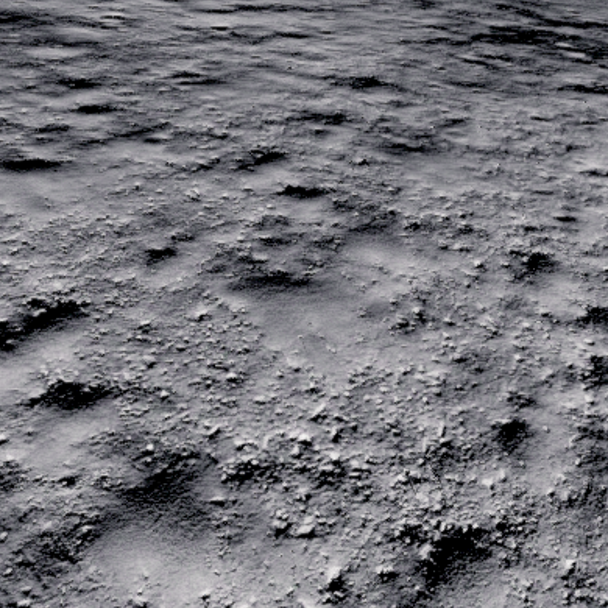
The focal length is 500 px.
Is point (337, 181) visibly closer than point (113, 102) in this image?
Yes

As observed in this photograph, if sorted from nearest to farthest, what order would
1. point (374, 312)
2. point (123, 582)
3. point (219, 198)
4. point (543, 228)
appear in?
point (123, 582), point (374, 312), point (219, 198), point (543, 228)

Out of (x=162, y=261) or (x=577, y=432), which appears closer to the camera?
(x=577, y=432)

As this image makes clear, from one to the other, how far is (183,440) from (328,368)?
4.97 feet

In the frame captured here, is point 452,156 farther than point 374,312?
Yes

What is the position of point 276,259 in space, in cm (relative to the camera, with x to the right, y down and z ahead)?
(-34, -56, 599)

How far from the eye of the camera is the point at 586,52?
1461 cm

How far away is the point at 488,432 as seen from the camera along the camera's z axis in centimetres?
468

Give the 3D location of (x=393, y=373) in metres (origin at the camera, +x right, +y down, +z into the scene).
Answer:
(0.87, 0.66, 5.02)

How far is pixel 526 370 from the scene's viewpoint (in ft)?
17.2

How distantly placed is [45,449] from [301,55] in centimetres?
1013

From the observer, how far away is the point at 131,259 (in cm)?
568

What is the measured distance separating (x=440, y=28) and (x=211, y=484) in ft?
47.4

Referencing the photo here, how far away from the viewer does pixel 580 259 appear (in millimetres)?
6739

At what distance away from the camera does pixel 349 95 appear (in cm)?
971

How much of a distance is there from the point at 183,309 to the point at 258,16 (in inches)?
435

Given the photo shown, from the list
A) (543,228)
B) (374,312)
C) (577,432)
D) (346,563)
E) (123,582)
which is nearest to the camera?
(123,582)

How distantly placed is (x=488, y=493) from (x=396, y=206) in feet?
13.4

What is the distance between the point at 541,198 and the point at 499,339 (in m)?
3.44

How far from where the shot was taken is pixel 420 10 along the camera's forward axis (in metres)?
15.3

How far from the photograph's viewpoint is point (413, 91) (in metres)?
10.2

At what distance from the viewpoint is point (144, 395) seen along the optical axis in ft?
14.8

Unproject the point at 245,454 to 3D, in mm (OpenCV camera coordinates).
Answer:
(-491, 1222, 4243)
